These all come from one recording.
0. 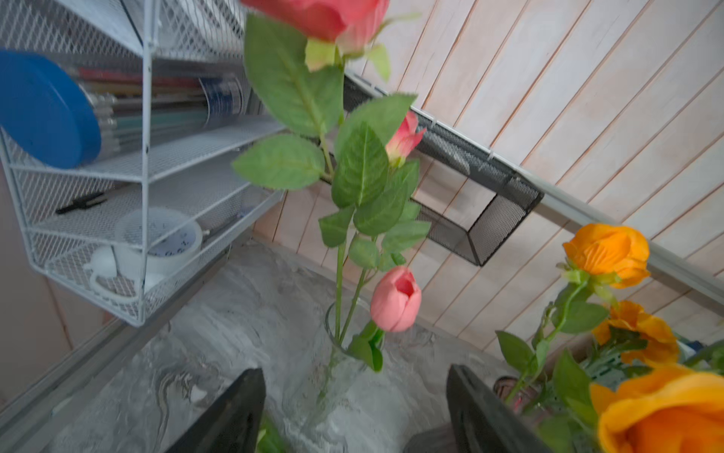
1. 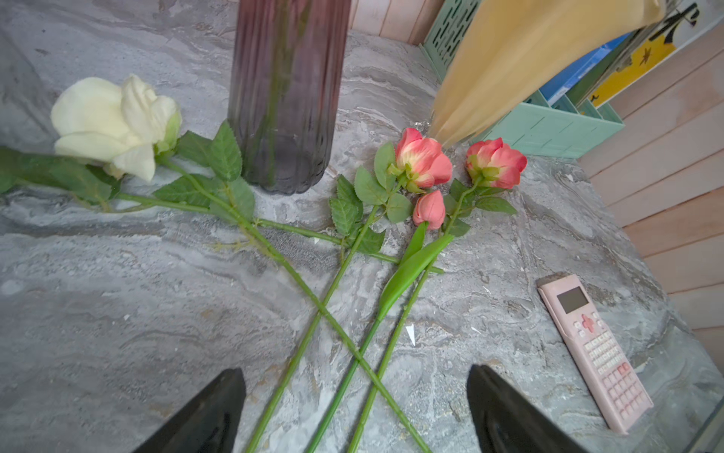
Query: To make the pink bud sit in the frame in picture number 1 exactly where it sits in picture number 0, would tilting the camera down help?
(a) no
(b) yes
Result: (a) no
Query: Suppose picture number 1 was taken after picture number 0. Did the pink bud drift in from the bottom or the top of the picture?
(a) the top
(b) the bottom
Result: (b) the bottom
